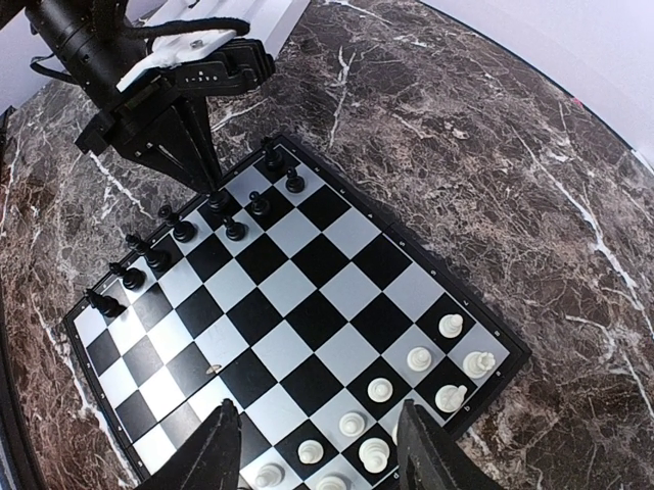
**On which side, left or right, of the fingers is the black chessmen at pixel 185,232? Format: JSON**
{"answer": "left"}

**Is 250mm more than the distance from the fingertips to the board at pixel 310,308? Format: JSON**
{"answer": true}

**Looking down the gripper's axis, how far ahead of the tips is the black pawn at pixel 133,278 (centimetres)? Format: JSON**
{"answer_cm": 16.3}

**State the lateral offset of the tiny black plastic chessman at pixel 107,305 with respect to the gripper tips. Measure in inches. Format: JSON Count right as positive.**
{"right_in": -7.0}

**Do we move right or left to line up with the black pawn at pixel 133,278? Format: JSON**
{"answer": "left"}

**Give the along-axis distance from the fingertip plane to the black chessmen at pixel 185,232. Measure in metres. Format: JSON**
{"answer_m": 0.191}

